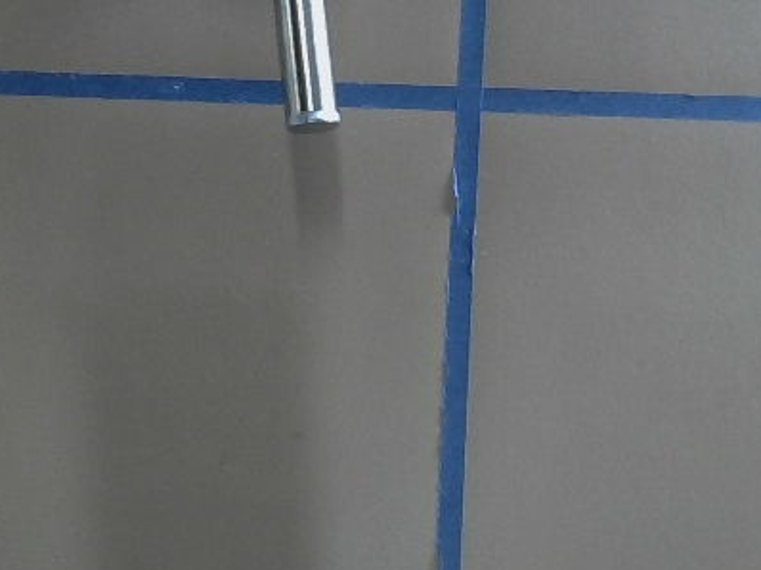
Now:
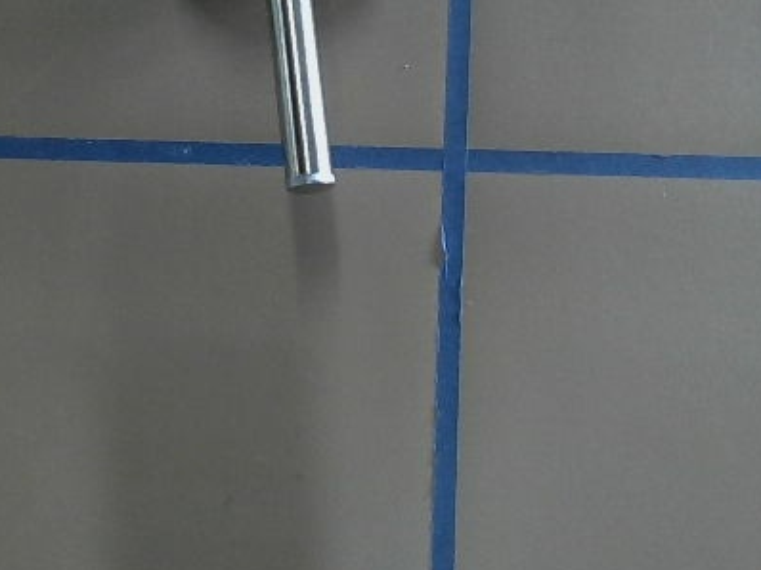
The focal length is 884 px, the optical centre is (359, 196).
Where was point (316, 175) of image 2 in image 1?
[319, 112]
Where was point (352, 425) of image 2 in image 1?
[356, 382]
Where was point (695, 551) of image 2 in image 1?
[716, 516]
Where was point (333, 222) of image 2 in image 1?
[337, 166]
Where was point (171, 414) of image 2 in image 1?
[162, 368]
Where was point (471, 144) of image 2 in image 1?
[487, 82]
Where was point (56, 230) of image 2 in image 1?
[38, 171]
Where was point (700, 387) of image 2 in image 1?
[728, 344]
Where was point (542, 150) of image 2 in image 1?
[564, 88]
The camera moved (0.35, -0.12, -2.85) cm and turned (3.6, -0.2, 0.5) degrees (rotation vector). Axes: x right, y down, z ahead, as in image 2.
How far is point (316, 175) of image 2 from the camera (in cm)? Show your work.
Same point in image 1: (319, 112)
Lens distortion: small
With the camera's turn undone = (319, 112) rotated by (-3.6, 0.2, -0.5) degrees = (322, 168)
Disparity in y = 168 − 175 = -7 px, too small to triangulate
Depth by eye ≈ 32.9 cm
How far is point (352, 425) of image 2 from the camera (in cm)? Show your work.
Same point in image 1: (356, 382)
Lens distortion: small
With the camera's turn undone = (356, 382) rotated by (-3.6, 0.2, -0.5) degrees = (361, 441)
Disparity in y = 441 − 425 = 16 px
Pixels from centre = 441 − 196 = 245 px
Depth = (focal length × move down − pixels from centre × move ahead) / disparity = (884 × (-0.12) − 245 × (-2.85)) / 16 = (-106.08 − (-698.25)) / 16 = 592.17 / 16 = 37.0 cm
